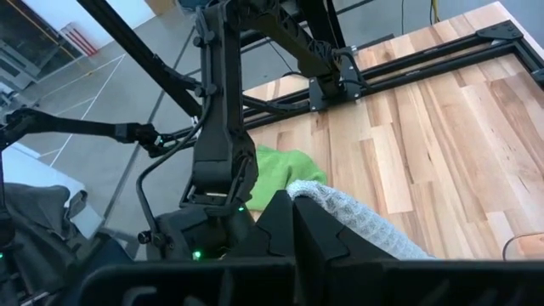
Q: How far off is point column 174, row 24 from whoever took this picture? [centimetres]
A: 441.7 cm
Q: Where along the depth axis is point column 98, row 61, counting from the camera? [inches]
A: 206.1 in
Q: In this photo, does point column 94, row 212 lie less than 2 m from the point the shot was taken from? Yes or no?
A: Yes
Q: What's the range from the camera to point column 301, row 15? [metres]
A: 0.847 m
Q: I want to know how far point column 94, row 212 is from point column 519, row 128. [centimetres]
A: 138.3 cm
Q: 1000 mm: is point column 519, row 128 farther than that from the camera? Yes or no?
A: No
